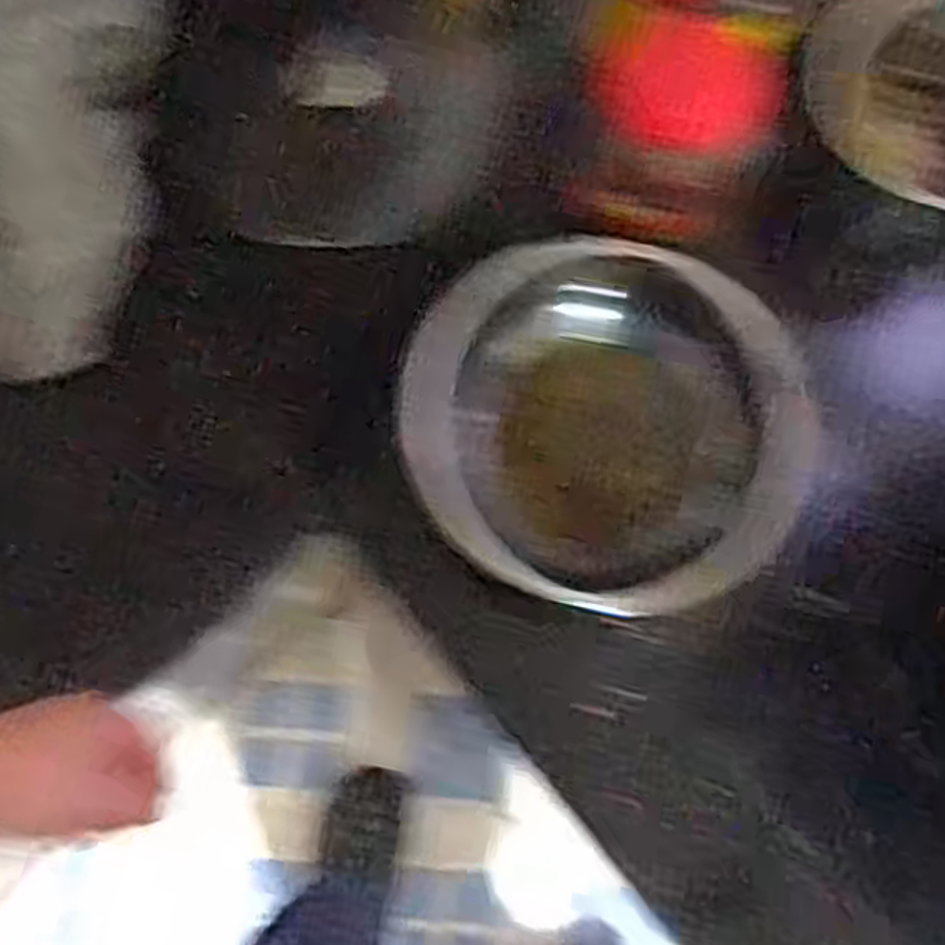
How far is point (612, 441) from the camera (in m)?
0.61
